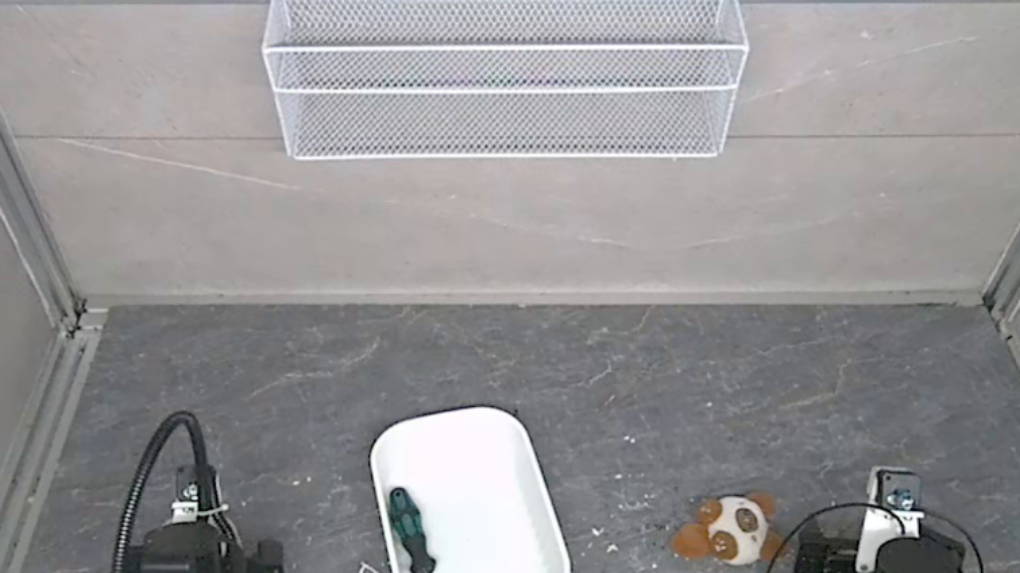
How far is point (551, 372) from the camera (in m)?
1.156
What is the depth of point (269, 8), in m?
0.888
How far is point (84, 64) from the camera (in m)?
1.009
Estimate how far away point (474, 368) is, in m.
1.166
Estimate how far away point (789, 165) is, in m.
1.121
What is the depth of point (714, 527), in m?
0.995
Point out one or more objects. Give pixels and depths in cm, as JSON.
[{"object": "white wire mesh basket", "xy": [348, 77], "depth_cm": 90.0}]
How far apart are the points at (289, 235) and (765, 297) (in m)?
0.601
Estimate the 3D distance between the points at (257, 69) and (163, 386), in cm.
43.3
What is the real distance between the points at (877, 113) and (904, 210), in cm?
15.8
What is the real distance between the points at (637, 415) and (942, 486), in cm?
33.5
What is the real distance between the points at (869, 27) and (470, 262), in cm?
51.3
